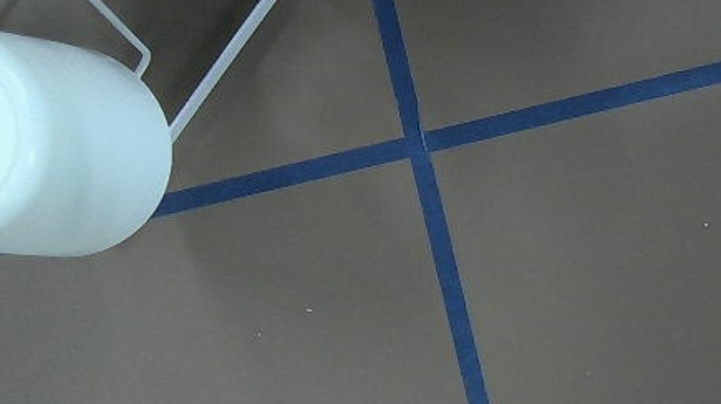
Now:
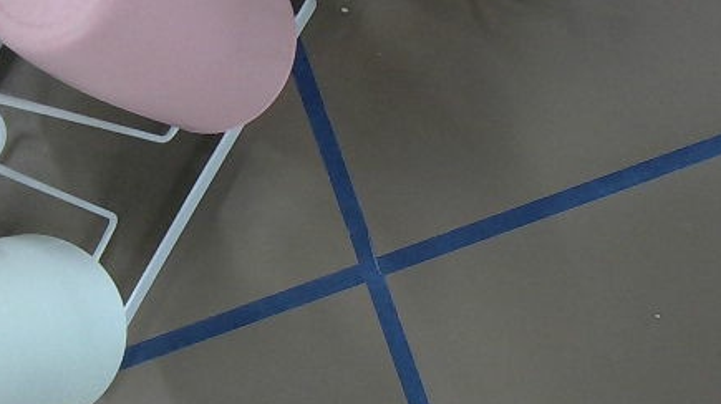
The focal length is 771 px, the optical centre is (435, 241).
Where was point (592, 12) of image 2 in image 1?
out of view
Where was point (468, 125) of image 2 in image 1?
[535, 2]
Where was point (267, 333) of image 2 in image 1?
[300, 200]
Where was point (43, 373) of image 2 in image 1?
[96, 187]
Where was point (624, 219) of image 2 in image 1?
[683, 121]
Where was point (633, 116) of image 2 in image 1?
[707, 15]
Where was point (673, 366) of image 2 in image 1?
[714, 277]
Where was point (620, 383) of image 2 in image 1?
[659, 289]
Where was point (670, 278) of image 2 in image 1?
out of view
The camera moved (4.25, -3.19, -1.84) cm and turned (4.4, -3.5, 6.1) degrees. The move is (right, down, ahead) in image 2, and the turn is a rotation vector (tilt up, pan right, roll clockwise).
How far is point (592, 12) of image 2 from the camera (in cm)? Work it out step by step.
In image 1: out of view, so can't triangulate
Estimated depth ≈ 38.9 cm
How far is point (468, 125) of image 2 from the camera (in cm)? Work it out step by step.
In image 1: (535, 2)
Lens distortion: small
Corrected for the turn = (535, 2) rotated by (-4.4, 3.5, -6.1) degrees = (558, 52)
Parallax in x = 558 − 468 = 90 px
Pixels from centre = 558 − 435 = 123 px
Depth = (focal length × move right − pixels from centre × move ahead) / parallax = (771 × 4.25 − 123 × (-1.84)) / 90 = (3276.75 − (-226.32)) / 90 = 3503.07 / 90 = 38.9 cm
